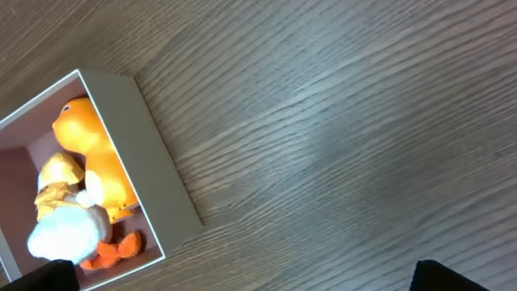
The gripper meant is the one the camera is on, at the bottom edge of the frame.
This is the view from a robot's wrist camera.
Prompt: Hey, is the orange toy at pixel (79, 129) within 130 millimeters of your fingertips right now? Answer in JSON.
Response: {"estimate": false}

